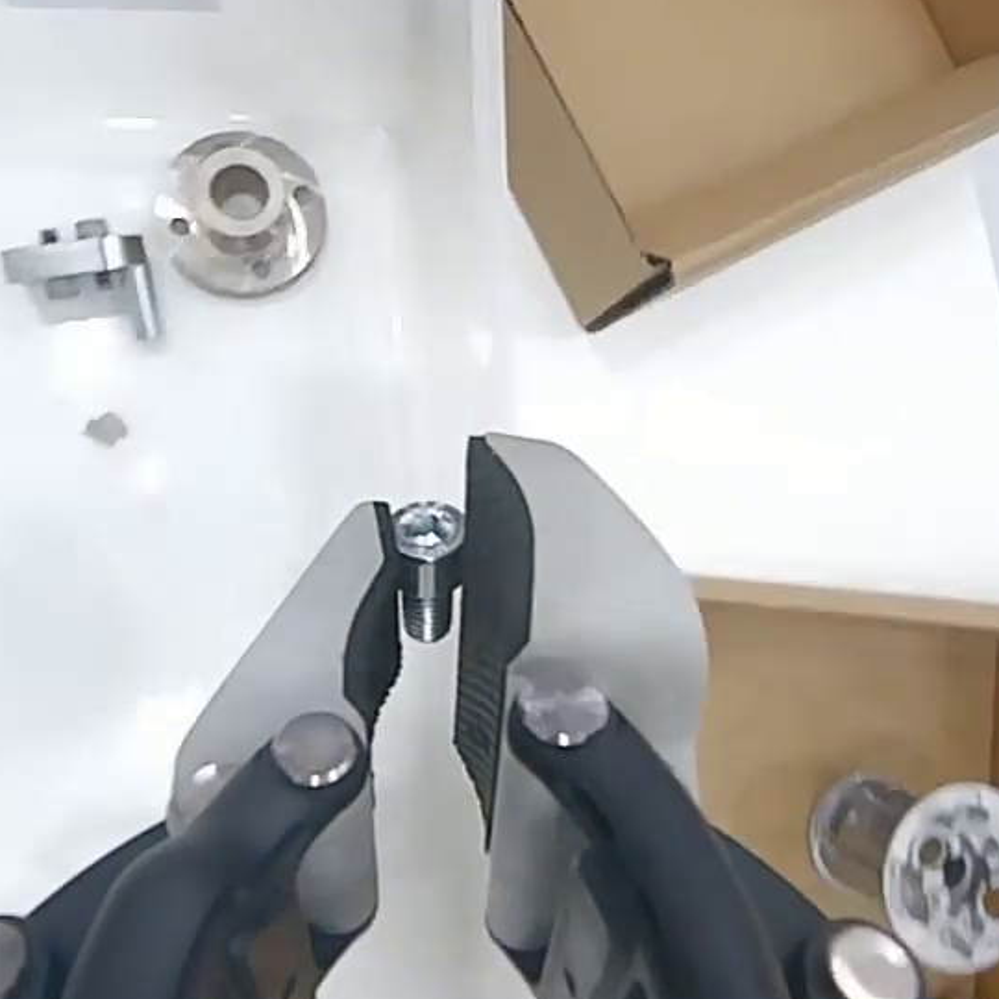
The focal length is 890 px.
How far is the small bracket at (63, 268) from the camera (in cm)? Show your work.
Real size ≈ 4.8 cm
Edges: (0, 255), (154, 288)
Size in the image = √((154 − 0)² + (288 − 255)²) = 157 px
Distance = focal length × real size / size in the image = 890 × 4.8 / 157 = 27.2 cm
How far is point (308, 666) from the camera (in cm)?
9.7
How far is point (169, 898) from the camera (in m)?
0.071
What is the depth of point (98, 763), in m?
0.283
